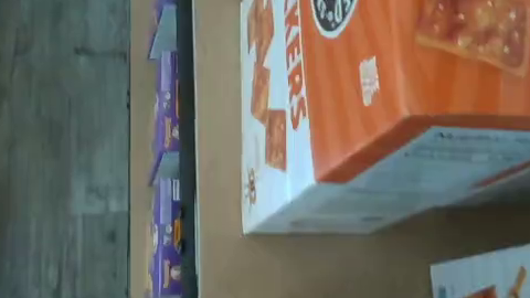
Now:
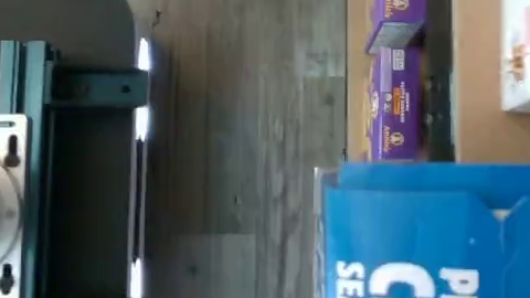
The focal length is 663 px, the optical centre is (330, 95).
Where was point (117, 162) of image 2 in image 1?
out of view
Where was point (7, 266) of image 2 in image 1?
out of view
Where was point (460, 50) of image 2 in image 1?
[204, 176]
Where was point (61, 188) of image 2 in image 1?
out of view
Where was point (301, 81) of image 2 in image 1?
[80, 219]
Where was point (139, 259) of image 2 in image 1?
out of view
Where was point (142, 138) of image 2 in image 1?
out of view
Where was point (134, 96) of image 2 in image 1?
out of view
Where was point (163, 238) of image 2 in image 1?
out of view
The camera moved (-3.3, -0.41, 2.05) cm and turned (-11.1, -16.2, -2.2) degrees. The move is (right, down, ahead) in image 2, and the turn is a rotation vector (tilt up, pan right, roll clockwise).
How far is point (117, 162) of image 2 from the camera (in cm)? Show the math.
In image 1: out of view, so can't triangulate
Depth by eye ≈ 70.9 cm
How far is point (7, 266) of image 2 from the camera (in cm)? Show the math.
In image 1: out of view, so can't triangulate
Depth by eye ≈ 62.6 cm
